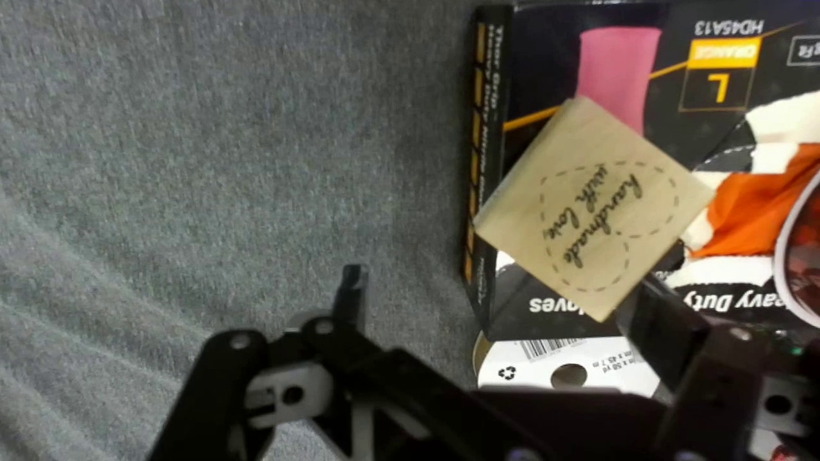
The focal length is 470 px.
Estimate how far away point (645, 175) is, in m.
0.149
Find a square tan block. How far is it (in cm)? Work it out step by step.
Pixel: (589, 205)
Edges: (537, 279), (646, 139)
Span in the image = sqrt((646 - 537)^2 + (279 - 139)^2) = 177 px
Real span: about 5.6 cm
Distance from the camera = focal length * real span / span in the image = 470 * 5.6 / 177 = 14.9 cm
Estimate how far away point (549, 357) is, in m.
0.254
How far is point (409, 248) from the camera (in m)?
0.247
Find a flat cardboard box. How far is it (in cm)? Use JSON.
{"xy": [679, 130], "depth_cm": 16.2}
